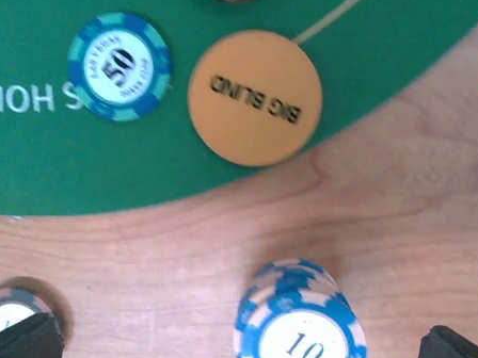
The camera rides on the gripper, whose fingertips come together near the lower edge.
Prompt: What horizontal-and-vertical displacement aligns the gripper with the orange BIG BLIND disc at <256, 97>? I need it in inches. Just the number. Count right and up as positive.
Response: 0.2, 1.5

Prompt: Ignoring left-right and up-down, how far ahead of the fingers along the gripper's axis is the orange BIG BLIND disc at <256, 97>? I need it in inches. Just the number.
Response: 3.3

